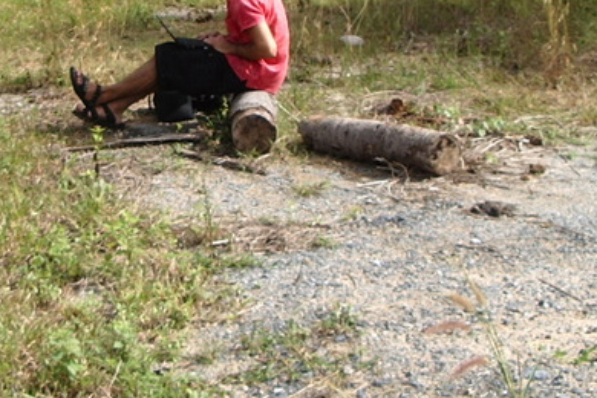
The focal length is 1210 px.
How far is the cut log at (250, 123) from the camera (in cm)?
675.0
